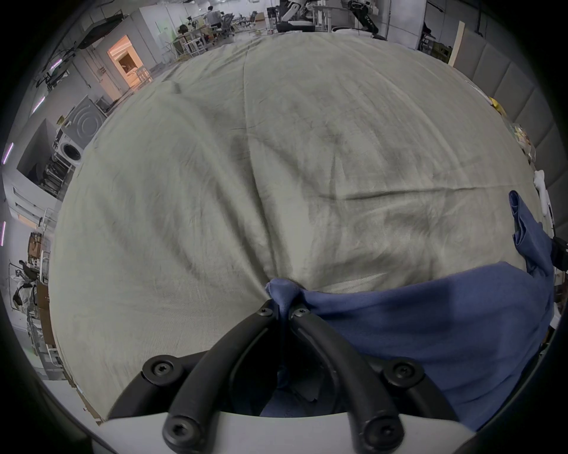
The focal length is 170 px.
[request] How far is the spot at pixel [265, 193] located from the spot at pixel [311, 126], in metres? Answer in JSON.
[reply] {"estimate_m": 0.077}
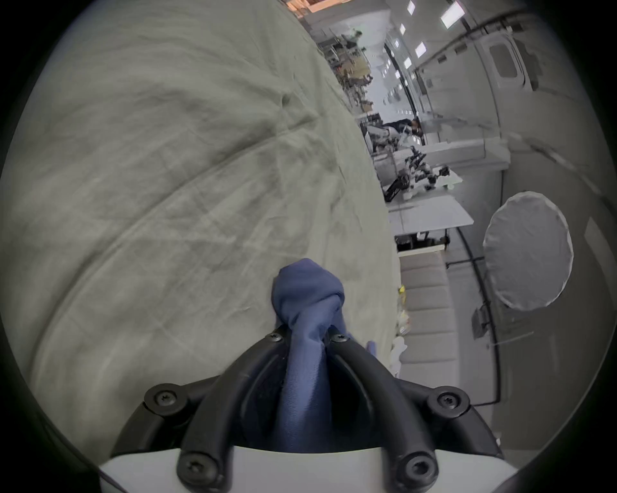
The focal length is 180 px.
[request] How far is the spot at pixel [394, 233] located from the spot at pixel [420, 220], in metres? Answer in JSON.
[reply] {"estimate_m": 0.541}
